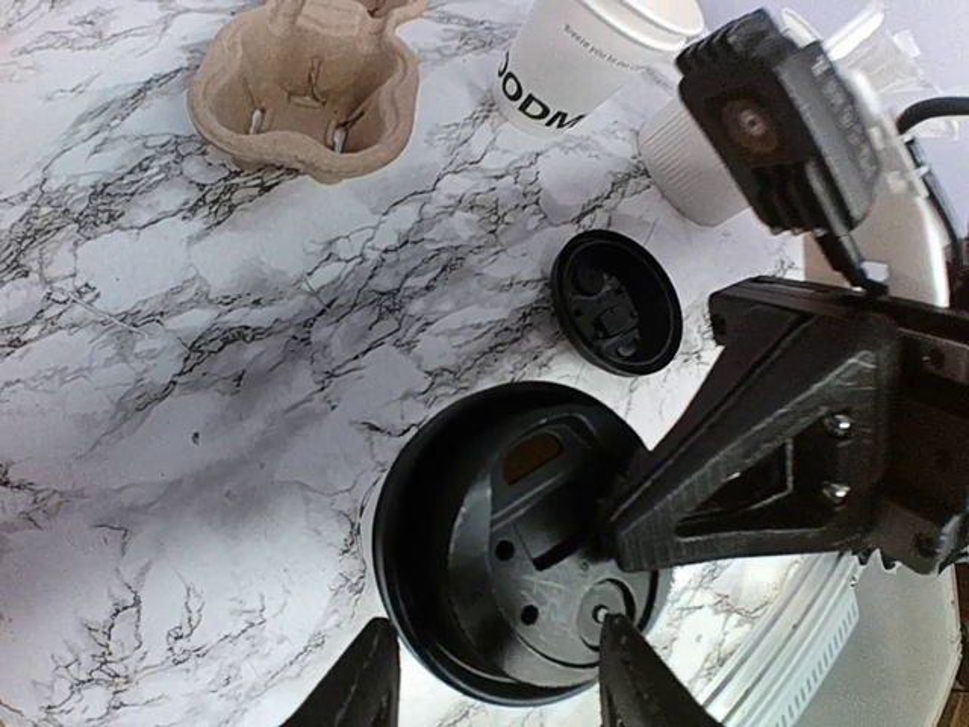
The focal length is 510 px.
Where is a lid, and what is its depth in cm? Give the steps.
Position in the image: (613, 296)
Edges: (581, 233), (650, 373)
Size in the image = √((650 - 581)² + (373 - 233)²) = 156 px
True size ≈ 8.8 cm
Depth = focal length · true size / size in the image = 510 · 8.8 / 156 = 28.8 cm
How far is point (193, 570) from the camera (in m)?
0.17
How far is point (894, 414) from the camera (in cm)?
10.6
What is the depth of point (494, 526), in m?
0.11
